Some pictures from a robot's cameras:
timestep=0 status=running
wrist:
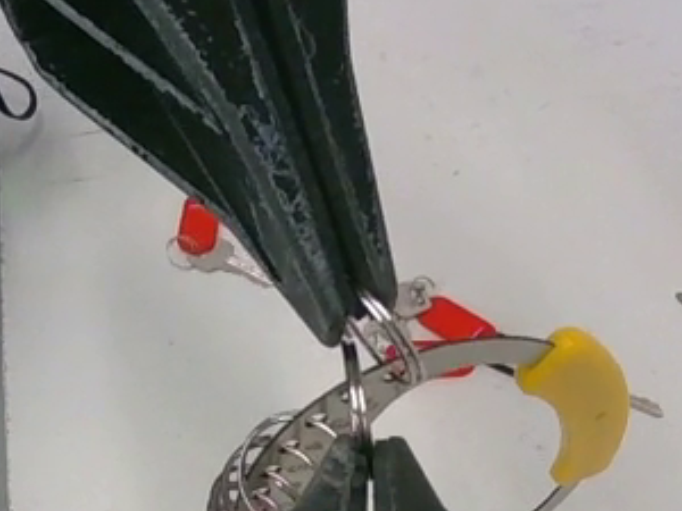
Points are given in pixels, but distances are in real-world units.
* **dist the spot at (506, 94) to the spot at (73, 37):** 48.1 centimeters
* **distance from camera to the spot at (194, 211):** 52.3 centimeters
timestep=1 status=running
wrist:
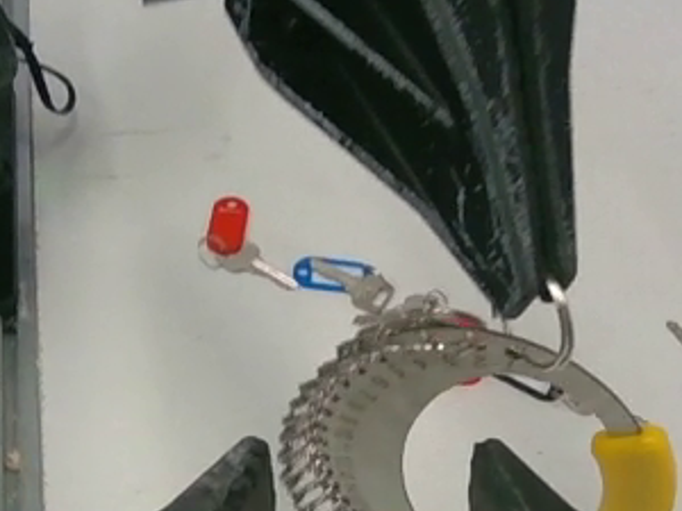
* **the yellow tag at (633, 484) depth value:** 19.5 centimeters
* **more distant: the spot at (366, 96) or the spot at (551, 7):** The spot at (366, 96)
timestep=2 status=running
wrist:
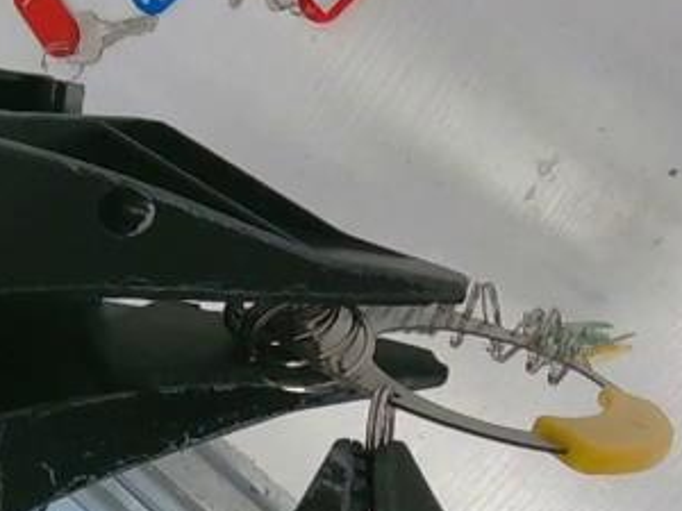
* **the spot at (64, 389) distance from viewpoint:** 13.9 centimeters
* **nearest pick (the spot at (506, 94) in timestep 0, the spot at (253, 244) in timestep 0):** The spot at (253, 244) in timestep 0
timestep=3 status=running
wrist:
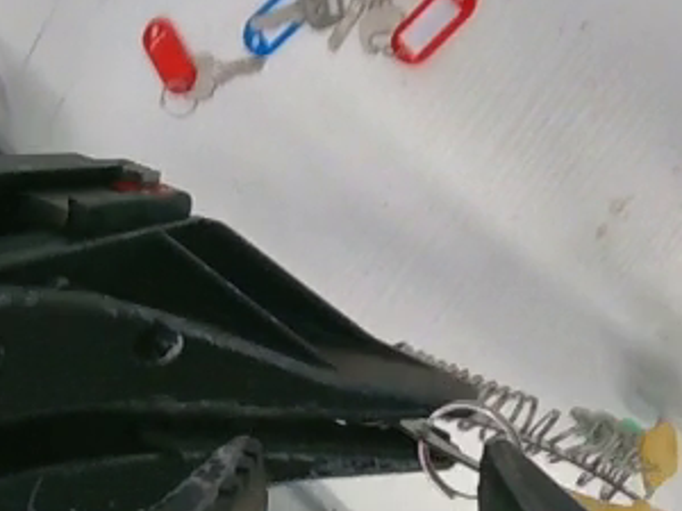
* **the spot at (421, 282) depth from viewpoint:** 43.3 centimeters
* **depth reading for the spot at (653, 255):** 38.2 centimeters
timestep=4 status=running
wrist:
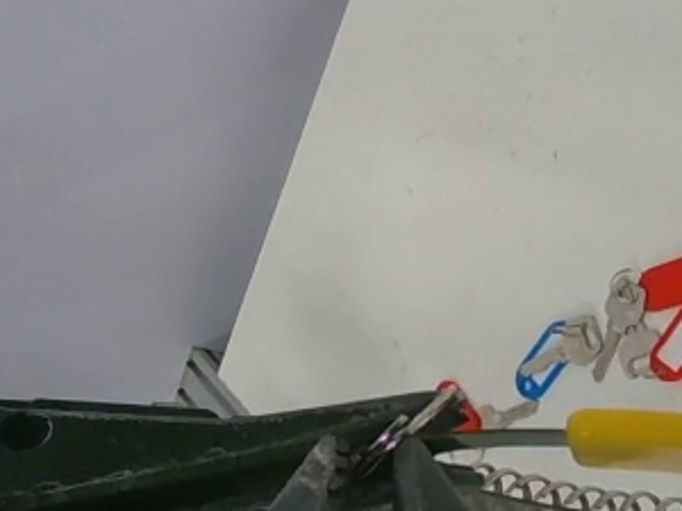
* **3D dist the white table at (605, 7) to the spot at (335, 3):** 34.7 centimeters
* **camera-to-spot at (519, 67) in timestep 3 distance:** 41.6 centimeters
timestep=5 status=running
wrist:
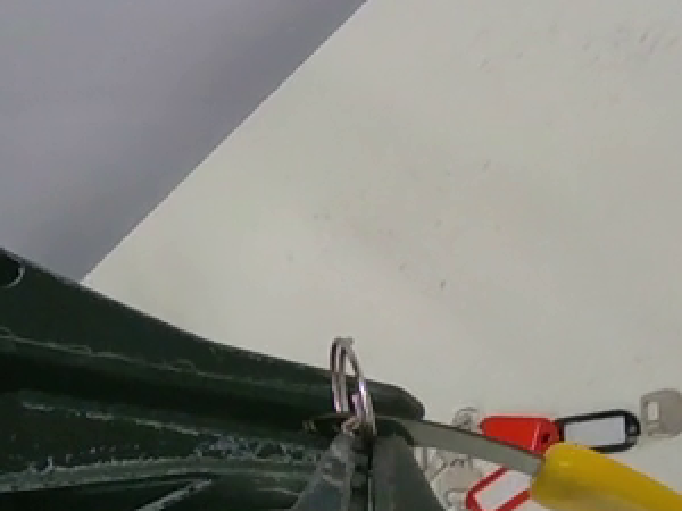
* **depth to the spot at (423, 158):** 60.6 centimeters
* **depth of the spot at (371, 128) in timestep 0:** 58.0 centimeters
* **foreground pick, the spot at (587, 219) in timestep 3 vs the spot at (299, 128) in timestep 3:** The spot at (587, 219) in timestep 3
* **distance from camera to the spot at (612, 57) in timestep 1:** 71.5 centimeters
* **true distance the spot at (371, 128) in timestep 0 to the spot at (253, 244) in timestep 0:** 43.9 centimeters
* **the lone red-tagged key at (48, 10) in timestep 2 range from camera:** 46.6 centimeters
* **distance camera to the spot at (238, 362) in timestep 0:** 45.9 centimeters
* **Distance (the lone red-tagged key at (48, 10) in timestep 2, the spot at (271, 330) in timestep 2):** 35.0 centimeters
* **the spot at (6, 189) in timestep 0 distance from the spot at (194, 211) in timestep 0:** 11.7 centimeters
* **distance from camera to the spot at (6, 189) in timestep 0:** 54.0 centimeters
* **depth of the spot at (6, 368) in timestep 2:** 14.1 centimeters
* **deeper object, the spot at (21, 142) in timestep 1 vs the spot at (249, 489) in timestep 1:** The spot at (21, 142) in timestep 1
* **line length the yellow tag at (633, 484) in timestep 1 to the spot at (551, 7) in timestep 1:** 10.8 centimeters
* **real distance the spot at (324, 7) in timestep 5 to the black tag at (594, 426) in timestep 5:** 51.5 centimeters
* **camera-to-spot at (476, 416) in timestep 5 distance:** 46.1 centimeters
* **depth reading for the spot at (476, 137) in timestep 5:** 59.1 centimeters
